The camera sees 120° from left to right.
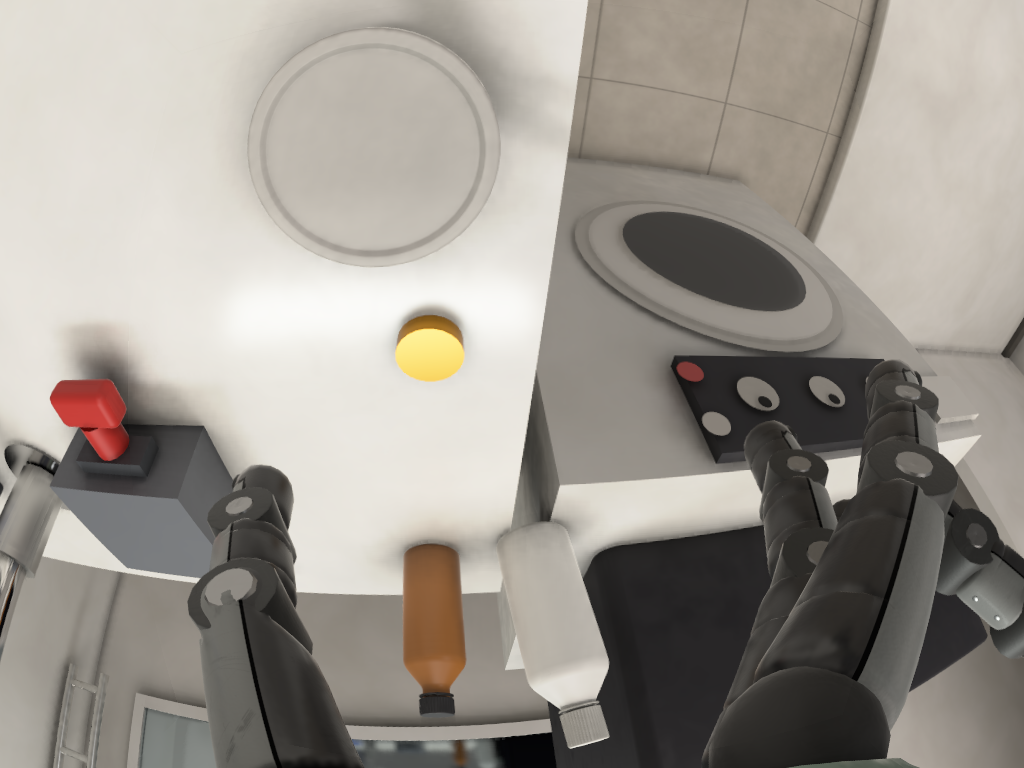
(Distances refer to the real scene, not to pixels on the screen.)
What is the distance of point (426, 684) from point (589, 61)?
42.33 inches

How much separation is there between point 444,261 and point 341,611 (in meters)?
1.266

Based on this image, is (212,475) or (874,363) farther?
(874,363)

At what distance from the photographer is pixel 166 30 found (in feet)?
0.420

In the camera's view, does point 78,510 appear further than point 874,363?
No

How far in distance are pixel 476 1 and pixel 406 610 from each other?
409 mm

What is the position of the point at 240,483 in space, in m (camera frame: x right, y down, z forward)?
(-0.078, 0.028, 0.123)

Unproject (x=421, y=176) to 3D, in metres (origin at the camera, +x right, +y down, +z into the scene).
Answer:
(-0.031, -0.071, 0.156)

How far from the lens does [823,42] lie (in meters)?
0.803

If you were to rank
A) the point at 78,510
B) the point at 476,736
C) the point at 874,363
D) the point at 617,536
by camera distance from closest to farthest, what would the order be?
the point at 78,510
the point at 617,536
the point at 874,363
the point at 476,736

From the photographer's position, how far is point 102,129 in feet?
0.486

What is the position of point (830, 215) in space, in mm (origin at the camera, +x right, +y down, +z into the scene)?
(876, -463, 1093)

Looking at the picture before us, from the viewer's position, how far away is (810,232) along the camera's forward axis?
1.167m

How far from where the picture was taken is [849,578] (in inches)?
1.74

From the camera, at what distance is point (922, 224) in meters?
1.113

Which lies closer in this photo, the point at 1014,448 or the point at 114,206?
the point at 114,206

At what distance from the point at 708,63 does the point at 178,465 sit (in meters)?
1.168

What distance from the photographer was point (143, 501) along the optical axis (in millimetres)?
242

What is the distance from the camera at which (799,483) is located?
0.097 metres

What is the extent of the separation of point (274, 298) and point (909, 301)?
6.296 ft

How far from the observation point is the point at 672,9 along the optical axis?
30.58 inches

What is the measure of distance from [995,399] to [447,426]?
230.5cm

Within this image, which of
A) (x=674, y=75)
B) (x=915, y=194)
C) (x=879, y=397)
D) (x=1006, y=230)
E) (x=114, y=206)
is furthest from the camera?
(x=1006, y=230)
